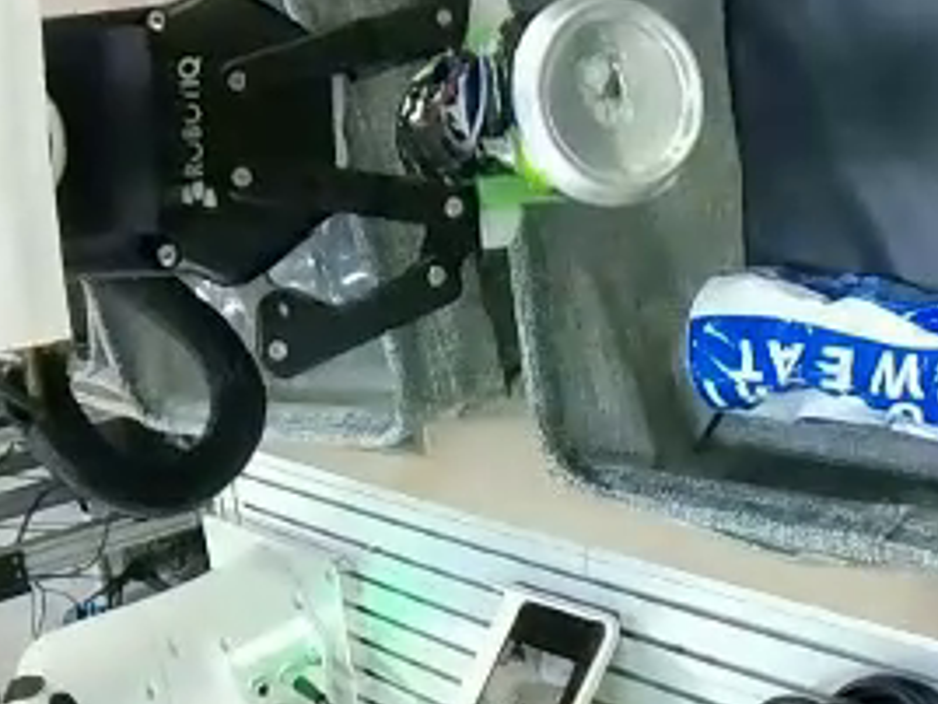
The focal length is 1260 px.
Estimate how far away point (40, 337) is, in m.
0.240
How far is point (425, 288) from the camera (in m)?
0.347
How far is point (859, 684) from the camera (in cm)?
65.5
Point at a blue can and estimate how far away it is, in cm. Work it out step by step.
Position in the image: (785, 344)
Edge pixels: (873, 422), (884, 282)
Apparent size = sqrt((884 - 873)^2 + (422 - 282)^2) = 140 px
Real size ≈ 4.6 cm
Distance = focal length * real size / apparent size = 1260 * 4.6 / 140 = 41.4 cm
